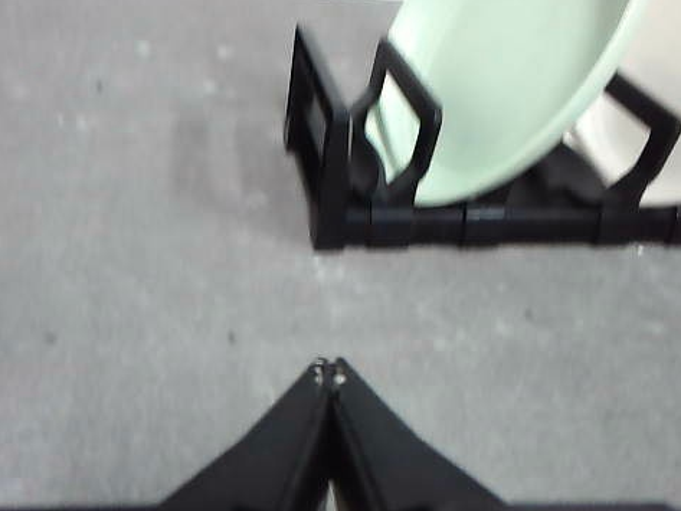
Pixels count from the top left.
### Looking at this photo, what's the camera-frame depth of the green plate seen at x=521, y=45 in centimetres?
35.4

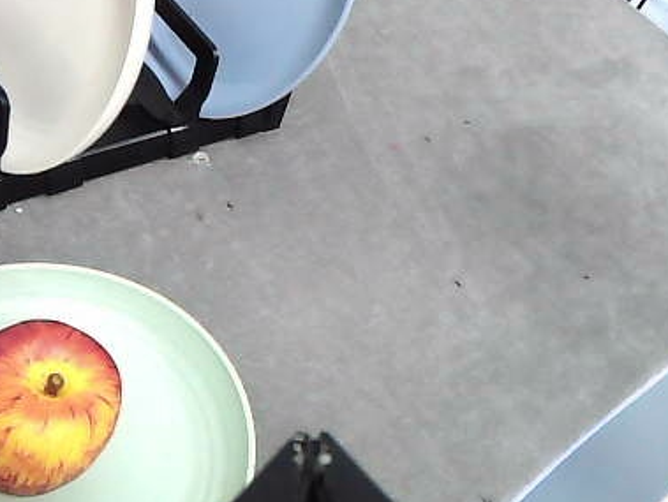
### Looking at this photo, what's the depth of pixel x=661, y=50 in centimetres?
89.8

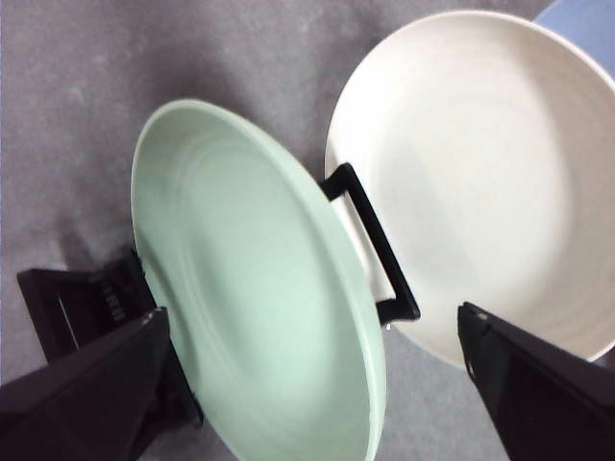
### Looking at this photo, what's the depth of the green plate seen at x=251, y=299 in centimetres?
24.6

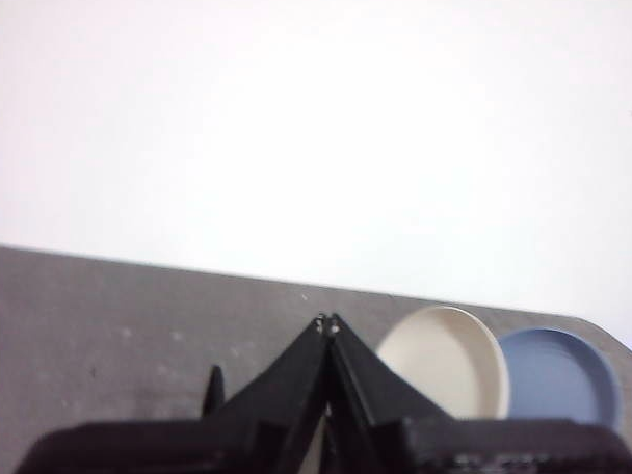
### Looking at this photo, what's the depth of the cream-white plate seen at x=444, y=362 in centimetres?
53.2

